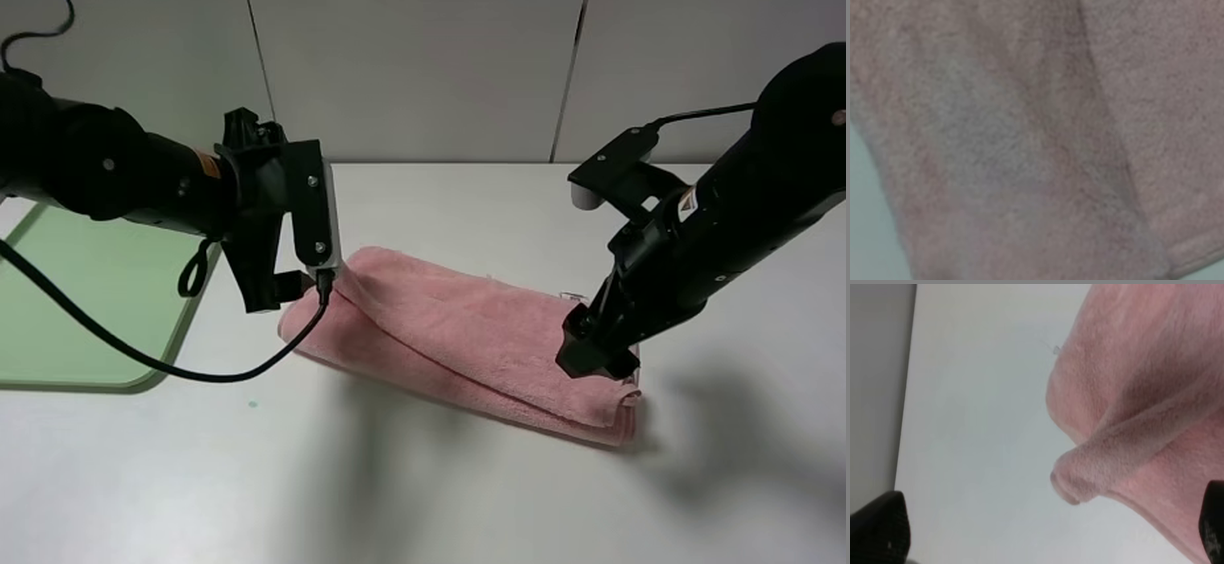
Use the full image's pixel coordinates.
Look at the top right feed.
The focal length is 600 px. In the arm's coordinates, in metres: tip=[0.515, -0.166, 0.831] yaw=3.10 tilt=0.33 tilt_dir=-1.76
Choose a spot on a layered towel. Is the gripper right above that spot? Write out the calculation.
Layered towel: pixel (1068, 87)
Spot straight below the gripper: (1040, 197)
Error right in the picture ≈ 0.011 m
Error up in the picture ≈ 0.033 m
Picture right, in the arm's axes = (cos(yaw), sin(yaw)) = (cos(3.10), sin(3.10)) = (-0.999, 0.042)
Picture up, in the arm's axes = (-sin(yaw), cos(yaw)) = (-0.042, -0.999)
Move = error right × picture right + error up × picture up = 0.011 × (-0.999, 0.042) + 0.033 × (-0.042, -0.999) = (-0.012, -0.033) m
New position = tip + move = (0.515, -0.166) + (-0.012, -0.033) = (0.503, -0.199) m
Length of the move = √((-0.012)² + (-0.033)²) = 0.035 m
Lined up (within 0.02 m)? 0.035 ≥ 0.02, so no
